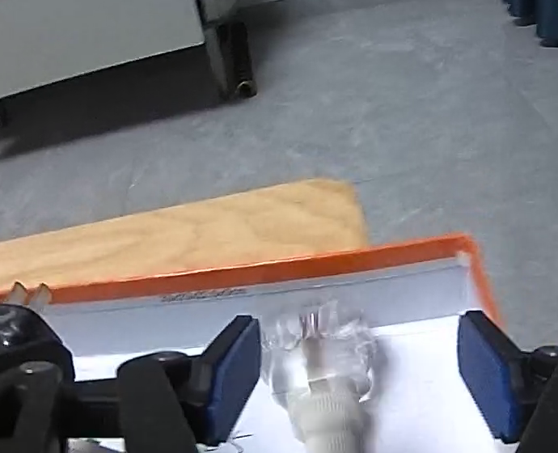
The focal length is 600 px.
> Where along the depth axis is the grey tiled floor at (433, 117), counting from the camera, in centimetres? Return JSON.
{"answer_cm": 108.6}
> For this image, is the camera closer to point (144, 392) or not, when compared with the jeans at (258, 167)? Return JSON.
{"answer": null}
